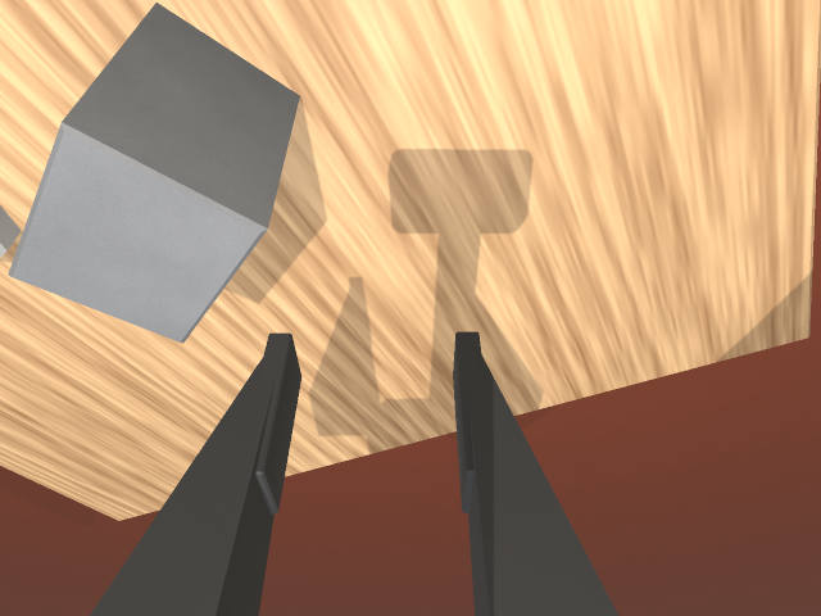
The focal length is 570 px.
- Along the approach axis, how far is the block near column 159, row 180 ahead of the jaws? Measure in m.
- 0.029 m or so.
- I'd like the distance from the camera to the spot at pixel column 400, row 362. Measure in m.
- 0.323 m.
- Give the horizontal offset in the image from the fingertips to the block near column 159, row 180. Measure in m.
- 0.053 m to the left.
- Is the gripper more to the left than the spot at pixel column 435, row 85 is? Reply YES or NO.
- YES
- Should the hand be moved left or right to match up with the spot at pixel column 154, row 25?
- I'd say left.
